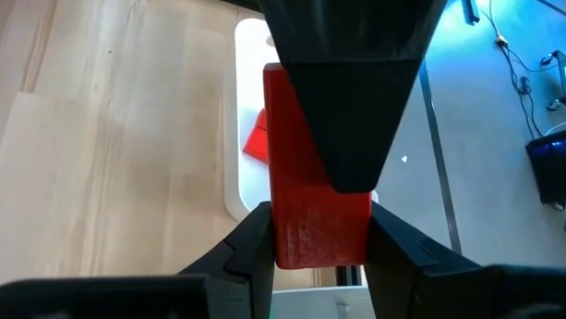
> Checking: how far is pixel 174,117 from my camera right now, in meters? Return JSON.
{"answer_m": 0.321}
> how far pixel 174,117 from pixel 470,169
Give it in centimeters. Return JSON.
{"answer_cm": 216.8}
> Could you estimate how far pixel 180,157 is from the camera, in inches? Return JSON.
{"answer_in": 12.2}
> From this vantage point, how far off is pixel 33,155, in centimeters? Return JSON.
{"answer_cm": 25.9}
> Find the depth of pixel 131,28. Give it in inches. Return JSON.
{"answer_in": 13.1}
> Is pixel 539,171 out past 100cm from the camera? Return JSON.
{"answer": true}
